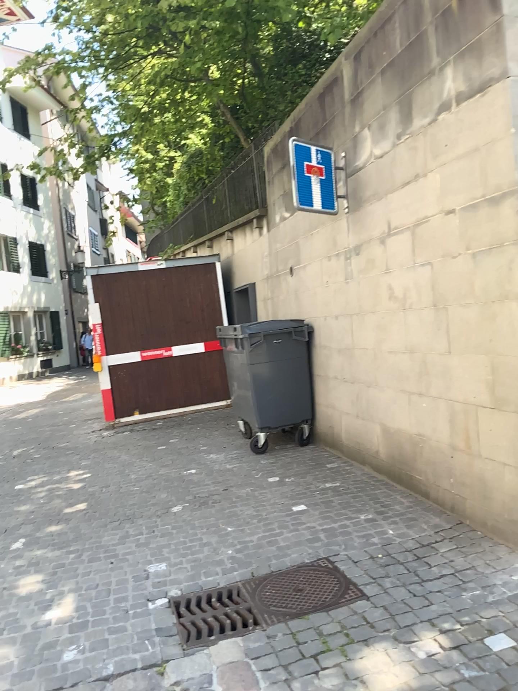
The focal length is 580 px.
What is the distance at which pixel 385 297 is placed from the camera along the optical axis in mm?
4324

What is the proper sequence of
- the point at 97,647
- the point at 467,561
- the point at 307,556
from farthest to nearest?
1. the point at 307,556
2. the point at 467,561
3. the point at 97,647

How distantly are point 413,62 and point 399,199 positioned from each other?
869mm

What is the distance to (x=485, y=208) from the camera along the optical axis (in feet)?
10.3

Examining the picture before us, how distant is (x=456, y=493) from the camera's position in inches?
140

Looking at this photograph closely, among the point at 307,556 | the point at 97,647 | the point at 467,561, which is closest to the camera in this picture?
the point at 97,647

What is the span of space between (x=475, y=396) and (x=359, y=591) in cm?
128

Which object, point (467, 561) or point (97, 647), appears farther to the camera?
point (467, 561)

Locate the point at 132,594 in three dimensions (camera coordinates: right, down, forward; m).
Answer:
(-0.69, 1.35, 3.11)

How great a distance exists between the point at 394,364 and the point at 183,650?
2495 millimetres

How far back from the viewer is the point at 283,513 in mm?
4039

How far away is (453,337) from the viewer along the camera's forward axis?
349cm

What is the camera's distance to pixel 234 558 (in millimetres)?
3406

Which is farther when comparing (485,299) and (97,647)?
(485,299)

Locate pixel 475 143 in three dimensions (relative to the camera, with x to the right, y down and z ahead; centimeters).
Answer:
(119, -111, 318)

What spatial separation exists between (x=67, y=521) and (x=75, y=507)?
0.28 m

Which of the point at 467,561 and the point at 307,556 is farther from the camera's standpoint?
the point at 307,556

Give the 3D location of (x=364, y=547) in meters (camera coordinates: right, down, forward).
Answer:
(0.60, 1.18, 3.33)

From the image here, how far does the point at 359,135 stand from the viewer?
15.1 feet

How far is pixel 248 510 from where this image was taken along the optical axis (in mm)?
4180

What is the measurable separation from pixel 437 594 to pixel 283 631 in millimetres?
760

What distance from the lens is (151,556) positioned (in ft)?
11.7

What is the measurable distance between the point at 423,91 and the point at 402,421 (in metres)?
2.23
